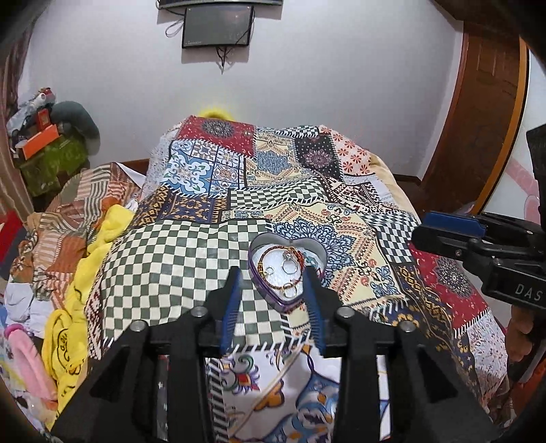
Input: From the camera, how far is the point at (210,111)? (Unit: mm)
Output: 1175
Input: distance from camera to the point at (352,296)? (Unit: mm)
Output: 222
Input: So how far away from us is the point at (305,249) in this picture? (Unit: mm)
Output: 271
